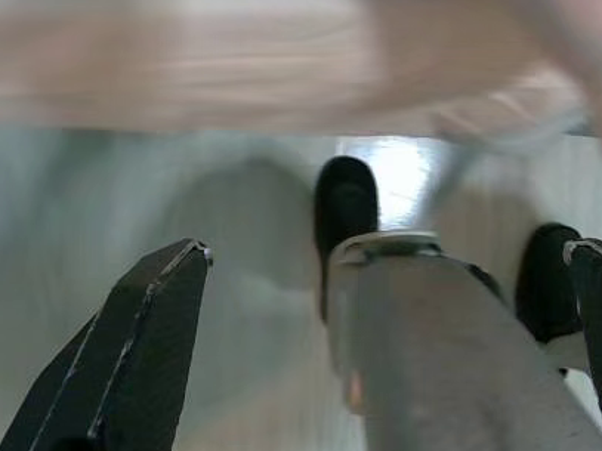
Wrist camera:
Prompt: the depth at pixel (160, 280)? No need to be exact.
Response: Roughly 93 mm

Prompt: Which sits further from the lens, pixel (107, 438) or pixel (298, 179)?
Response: Pixel (298, 179)

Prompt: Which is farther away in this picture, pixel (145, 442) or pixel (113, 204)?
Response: Pixel (113, 204)

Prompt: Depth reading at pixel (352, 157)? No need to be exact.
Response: Roughly 654 mm

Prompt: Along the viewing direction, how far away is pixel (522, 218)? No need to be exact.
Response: Roughly 663 mm

